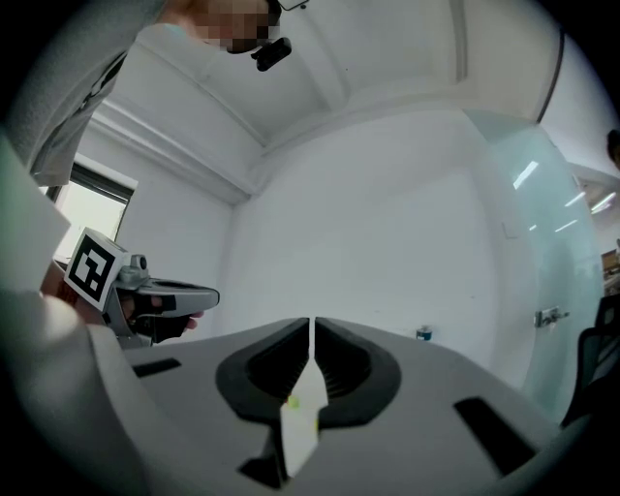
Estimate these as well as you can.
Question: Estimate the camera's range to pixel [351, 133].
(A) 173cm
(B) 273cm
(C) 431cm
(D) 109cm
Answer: D

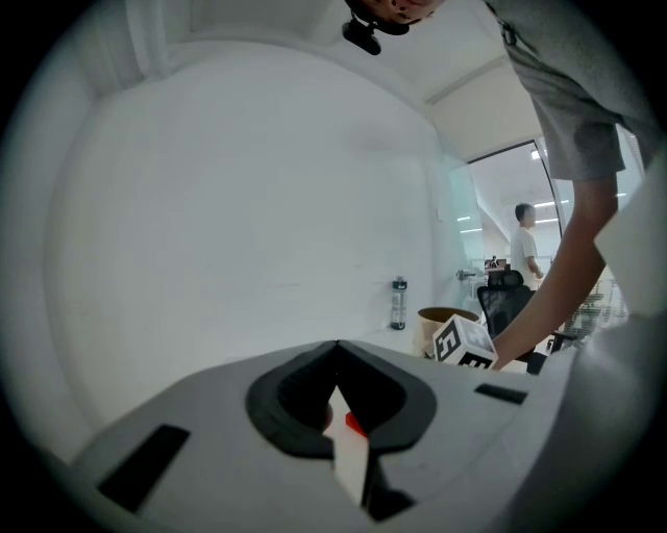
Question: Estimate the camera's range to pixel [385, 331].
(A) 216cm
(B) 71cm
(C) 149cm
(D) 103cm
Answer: B

